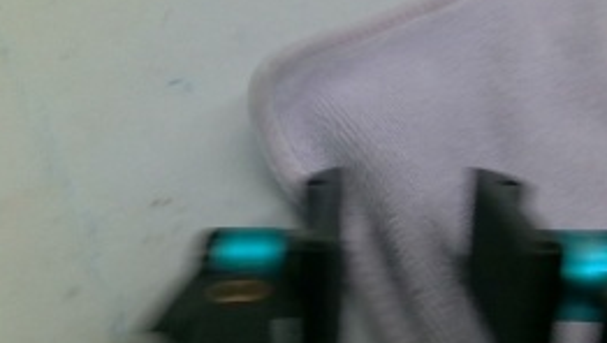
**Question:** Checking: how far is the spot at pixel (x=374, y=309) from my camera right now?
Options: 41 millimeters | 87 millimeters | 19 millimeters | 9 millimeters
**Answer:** 87 millimeters

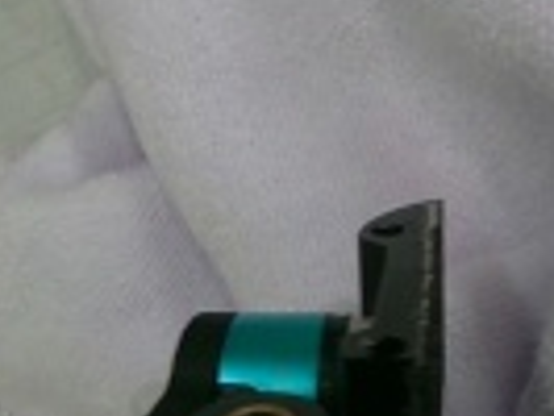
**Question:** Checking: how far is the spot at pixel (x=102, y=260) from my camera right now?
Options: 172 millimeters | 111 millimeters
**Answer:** 172 millimeters

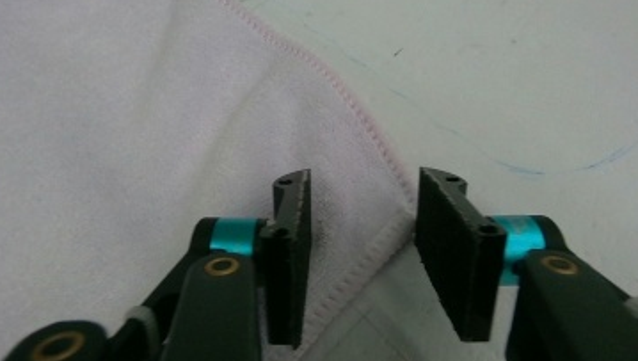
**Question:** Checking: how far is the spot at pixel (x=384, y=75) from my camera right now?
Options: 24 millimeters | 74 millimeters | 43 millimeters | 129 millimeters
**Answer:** 129 millimeters

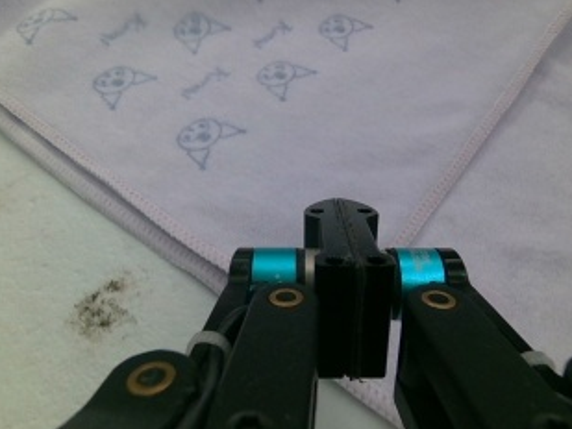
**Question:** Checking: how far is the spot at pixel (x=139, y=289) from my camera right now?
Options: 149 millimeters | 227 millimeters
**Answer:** 149 millimeters

